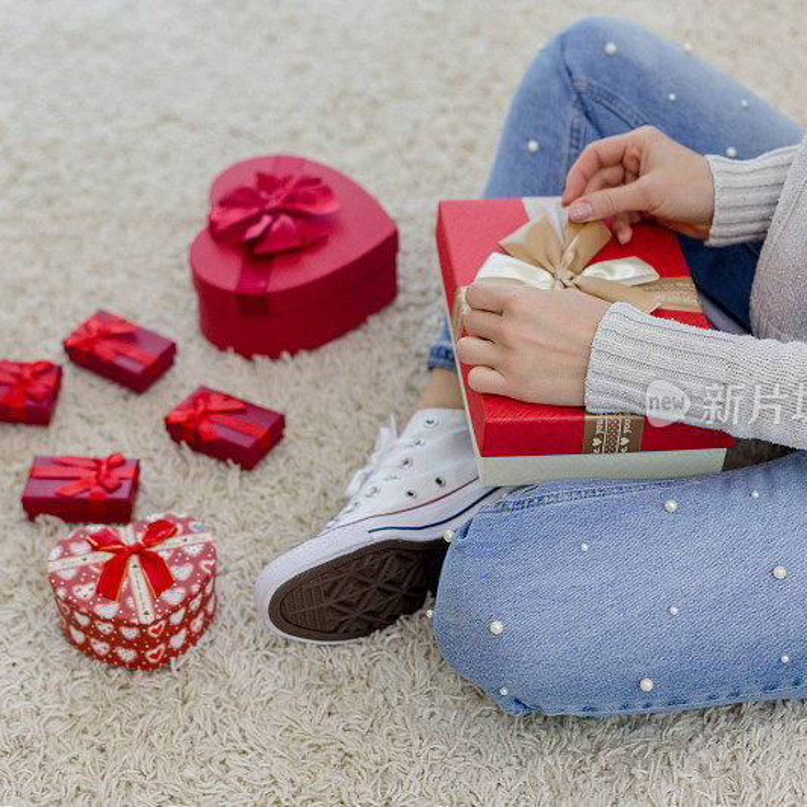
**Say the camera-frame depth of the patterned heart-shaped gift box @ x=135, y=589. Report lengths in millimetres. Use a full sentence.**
From the lens, the patterned heart-shaped gift box @ x=135, y=589 is about 1120mm away.

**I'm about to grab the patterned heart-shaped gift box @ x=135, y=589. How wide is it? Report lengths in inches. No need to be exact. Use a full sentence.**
In reality, the patterned heart-shaped gift box @ x=135, y=589 is 4in wide.

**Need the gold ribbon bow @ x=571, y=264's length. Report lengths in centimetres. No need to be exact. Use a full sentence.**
Measured end to end, the gold ribbon bow @ x=571, y=264 is approximately 14cm.

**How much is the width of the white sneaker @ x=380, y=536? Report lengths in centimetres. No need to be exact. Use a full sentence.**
The white sneaker @ x=380, y=536 measures 8cm across.

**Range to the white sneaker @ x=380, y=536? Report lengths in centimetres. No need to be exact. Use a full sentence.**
The range from the camera to the white sneaker @ x=380, y=536 is 113cm.

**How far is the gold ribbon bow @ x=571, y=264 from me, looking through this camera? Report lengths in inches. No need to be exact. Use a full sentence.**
The distance between the lens and the gold ribbon bow @ x=571, y=264 is 44in.

